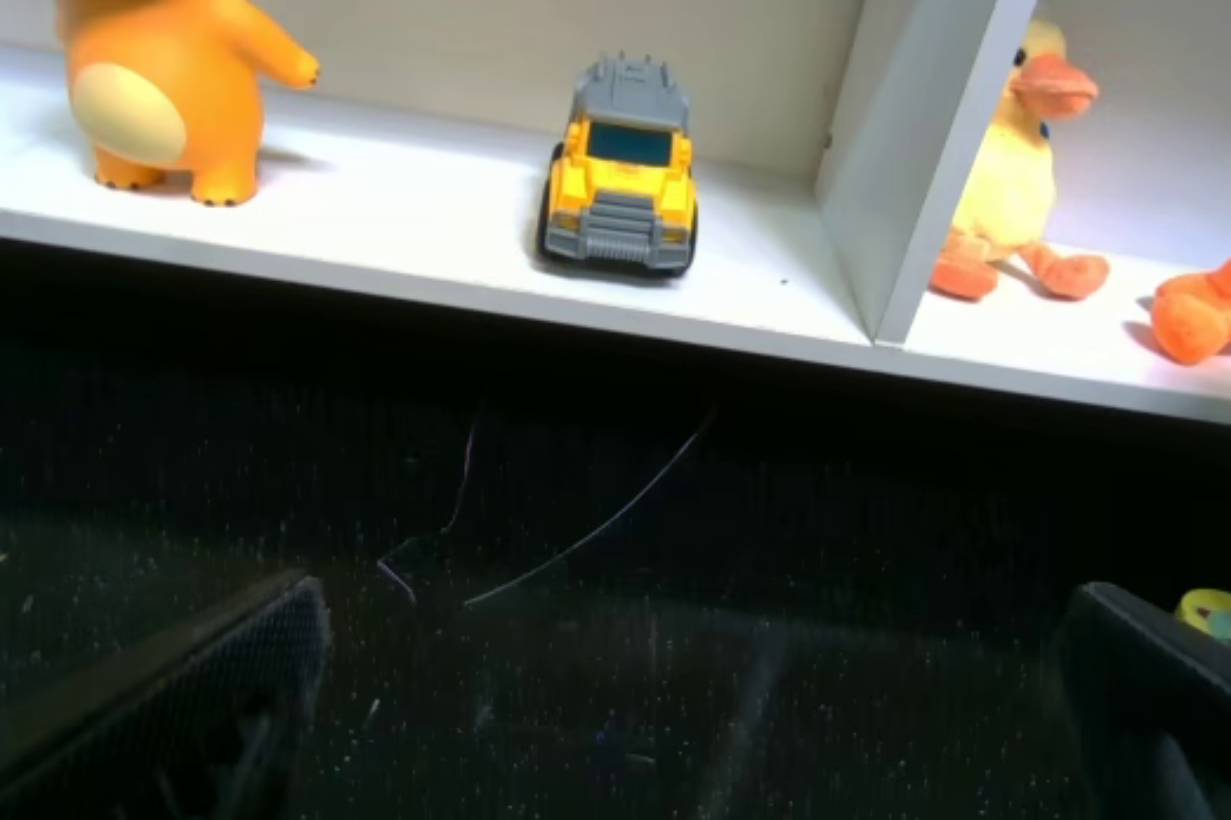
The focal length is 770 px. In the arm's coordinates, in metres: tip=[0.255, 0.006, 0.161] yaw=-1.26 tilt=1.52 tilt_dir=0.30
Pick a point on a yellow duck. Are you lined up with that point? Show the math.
Yellow duck: pixel (1005, 206)
Spot straight below the gripper: below the image
Offset right in the image ≈ 0.166 m
Offset up in the image ≈ 0.304 m
Image right, in the arm's axes = (cos(yaw), sin(yaw)) = (cos(-1.26), sin(-1.26)) = (0.306, -0.952)
Image up, in the arm's axes = (-sin(yaw), cos(yaw)) = (0.952, 0.306)
Move = offset right · image right + offset up · image up = 0.166 · (0.306, -0.952) + 0.304 · (0.952, 0.306) = (0.340, -0.065) m
New position = tip + move = (0.255, 0.006) + (0.340, -0.065) = (0.595, -0.059) m
Distance to move = √(0.340² + (-0.065)²) = 0.346 m
Lined up (within 0.02 m)? 0.346 ≥ 0.02, so no
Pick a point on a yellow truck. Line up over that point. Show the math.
Yellow truck: pixel (619, 217)
Spot straight below the gripper: below the image
Offset right in the image ≈ -0.016 m
Offset up in the image ≈ 0.227 m
Image right, in the arm's axes = (cos(yaw), sin(yaw)) = (cos(-1.26), sin(-1.26)) = (0.306, -0.952)
Image up, in the arm's axes = (-sin(yaw), cos(yaw)) = (0.952, 0.306)
Move = offset right · image right + offset up · image up = -0.016 · (0.306, -0.952) + 0.227 · (0.952, 0.306) = (0.211, 0.085) m
New position = tip + move = (0.255, 0.006) + (0.211, 0.085) = (0.466, 0.091) m
Distance to move = √(0.211² + 0.085²) = 0.227 m
Lined up before the move (within 0.02 m)? 0.227 ≥ 0.02, so no
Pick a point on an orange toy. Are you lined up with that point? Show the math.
Orange toy: pixel (173, 43)
Spot straight below the gripper: below the image
Offset right in the image ≈ -0.188 m
Offset up in the image ≈ 0.235 m
Image right, in the arm's axes = (cos(yaw), sin(yaw)) = (cos(-1.26), sin(-1.26)) = (0.306, -0.952)
Image up, in the arm's axes = (-sin(yaw), cos(yaw)) = (0.952, 0.306)
Move = offset right · image right + offset up · image up = -0.188 · (0.306, -0.952) + 0.235 · (0.952, 0.306) = (0.166, 0.251) m
New position = tip + move = (0.255, 0.006) + (0.166, 0.251) = (0.421, 0.257) m
Distance to move = √(0.166² + 0.251²) = 0.301 m
Lined up (within 0.02 m)? 0.301 ≥ 0.02, so no
